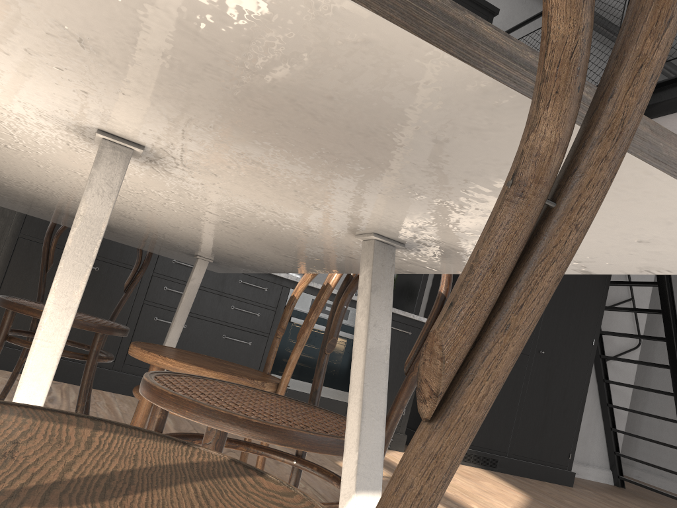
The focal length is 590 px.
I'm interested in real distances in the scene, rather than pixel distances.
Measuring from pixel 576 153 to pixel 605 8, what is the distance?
6.48 metres

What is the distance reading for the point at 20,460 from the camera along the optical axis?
413mm

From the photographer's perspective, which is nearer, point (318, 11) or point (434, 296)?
point (318, 11)

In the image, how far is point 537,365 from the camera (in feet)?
15.3

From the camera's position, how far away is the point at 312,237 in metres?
1.00

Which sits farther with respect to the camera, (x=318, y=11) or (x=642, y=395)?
(x=642, y=395)

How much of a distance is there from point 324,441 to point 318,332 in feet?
9.83

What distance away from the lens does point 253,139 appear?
55 cm

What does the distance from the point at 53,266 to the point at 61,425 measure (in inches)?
118

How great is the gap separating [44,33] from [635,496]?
621 cm

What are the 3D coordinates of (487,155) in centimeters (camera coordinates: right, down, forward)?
(11, -8, 44)

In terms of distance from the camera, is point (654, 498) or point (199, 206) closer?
point (199, 206)

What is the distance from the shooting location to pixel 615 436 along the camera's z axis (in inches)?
227

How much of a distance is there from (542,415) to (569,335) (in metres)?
0.69

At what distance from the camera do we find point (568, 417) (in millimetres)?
4793

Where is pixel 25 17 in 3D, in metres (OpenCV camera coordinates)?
(-0.22, -0.17, 0.42)

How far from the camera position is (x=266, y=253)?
1.37 meters

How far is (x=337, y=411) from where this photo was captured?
3929 millimetres

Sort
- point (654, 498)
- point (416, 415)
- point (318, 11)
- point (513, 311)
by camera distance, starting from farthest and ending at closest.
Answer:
point (654, 498) > point (416, 415) > point (318, 11) > point (513, 311)

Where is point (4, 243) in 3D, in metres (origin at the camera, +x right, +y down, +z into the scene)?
(-1.78, -0.08, 3.13)

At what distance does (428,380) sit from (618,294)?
6311 mm

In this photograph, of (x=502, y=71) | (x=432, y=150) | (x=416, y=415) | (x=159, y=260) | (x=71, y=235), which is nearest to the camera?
(x=502, y=71)

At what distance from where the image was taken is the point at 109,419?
2.66 metres
